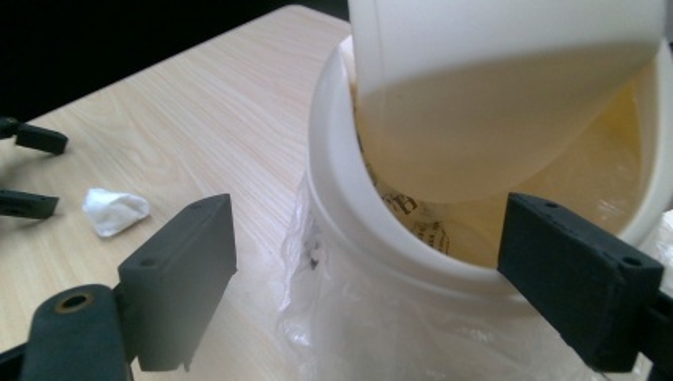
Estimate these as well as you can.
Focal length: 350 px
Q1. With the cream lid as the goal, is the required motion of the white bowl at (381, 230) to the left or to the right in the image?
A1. Right

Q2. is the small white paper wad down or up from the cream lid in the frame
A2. Down

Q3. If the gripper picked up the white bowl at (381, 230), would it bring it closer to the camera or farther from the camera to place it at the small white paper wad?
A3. Farther

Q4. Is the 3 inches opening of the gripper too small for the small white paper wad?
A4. Nope

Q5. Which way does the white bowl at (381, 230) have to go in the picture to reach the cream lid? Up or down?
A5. Up

